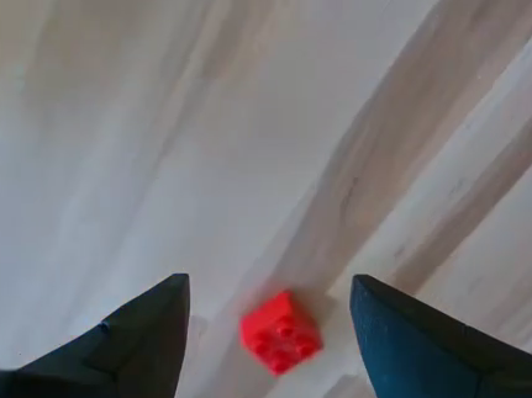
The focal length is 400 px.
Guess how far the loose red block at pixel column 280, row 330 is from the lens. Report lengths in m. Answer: The depth is 0.201 m.
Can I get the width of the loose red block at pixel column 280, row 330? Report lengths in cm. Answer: About 3.8 cm across.
